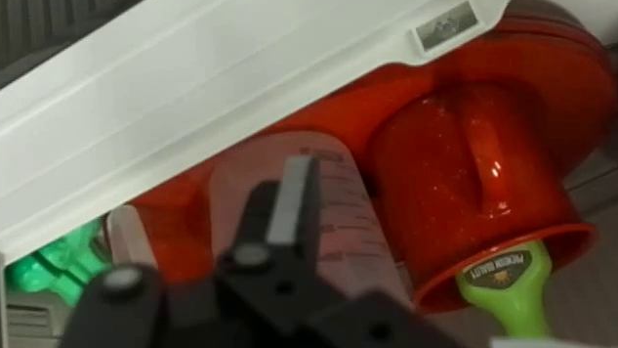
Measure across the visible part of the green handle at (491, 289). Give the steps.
True span ~ 3.9 cm
Edges: (459, 289), (544, 289)
Span in the image = 544 - 459 = 85 px
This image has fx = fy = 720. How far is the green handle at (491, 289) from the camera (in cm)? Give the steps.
Depth = focal length * true span / span in the image = 720 * 3.9 / 85 = 33.0 cm
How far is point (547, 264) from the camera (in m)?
0.315
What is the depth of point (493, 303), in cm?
31.5
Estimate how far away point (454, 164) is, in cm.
31.4
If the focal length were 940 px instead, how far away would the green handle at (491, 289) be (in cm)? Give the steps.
Depth = focal length * true span / span in the image = 940 * 3.9 / 85 = 43.1 cm
